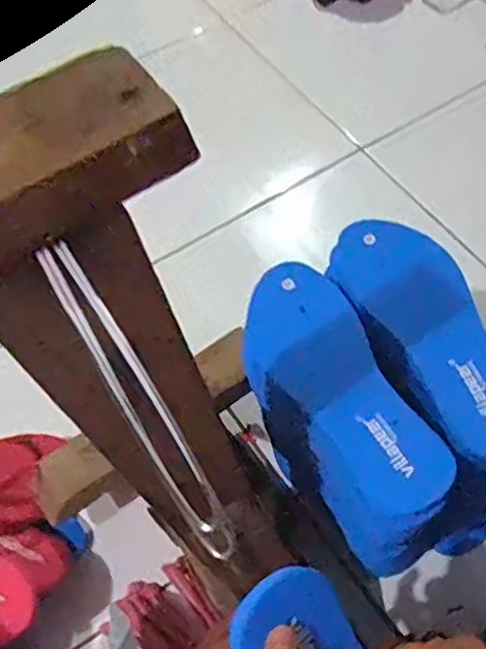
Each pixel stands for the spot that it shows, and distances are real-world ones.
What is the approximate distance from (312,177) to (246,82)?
0.197m

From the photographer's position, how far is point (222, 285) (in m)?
1.177

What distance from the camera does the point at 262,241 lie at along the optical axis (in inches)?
45.50

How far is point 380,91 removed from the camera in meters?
1.203

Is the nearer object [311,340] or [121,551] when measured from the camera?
[311,340]

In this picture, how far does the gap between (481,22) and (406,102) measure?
17.0 centimetres

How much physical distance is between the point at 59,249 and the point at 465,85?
1.054 meters

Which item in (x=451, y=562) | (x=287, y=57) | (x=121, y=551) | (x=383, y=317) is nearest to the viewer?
(x=383, y=317)

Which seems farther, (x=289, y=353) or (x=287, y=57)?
(x=287, y=57)

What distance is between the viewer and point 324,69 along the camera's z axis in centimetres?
124.4

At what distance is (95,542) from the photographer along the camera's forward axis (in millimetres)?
740

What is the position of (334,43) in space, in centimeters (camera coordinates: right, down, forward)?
(16.5, -47.9, 121.3)

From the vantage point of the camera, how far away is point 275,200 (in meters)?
1.132

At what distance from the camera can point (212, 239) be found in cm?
116.6

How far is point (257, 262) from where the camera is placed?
1163mm

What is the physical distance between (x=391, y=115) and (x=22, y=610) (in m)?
0.974

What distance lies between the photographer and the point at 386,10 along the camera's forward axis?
1.177m

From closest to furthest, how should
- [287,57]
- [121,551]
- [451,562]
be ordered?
1. [451,562]
2. [121,551]
3. [287,57]

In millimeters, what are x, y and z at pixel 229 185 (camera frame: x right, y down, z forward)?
(-15, -221, 1147)

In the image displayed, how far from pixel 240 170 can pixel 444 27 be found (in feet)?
1.397

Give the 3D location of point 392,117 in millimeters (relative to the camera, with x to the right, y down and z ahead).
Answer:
(268, -360, 1207)

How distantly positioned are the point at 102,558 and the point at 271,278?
378 millimetres

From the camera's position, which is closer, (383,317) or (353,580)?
(383,317)
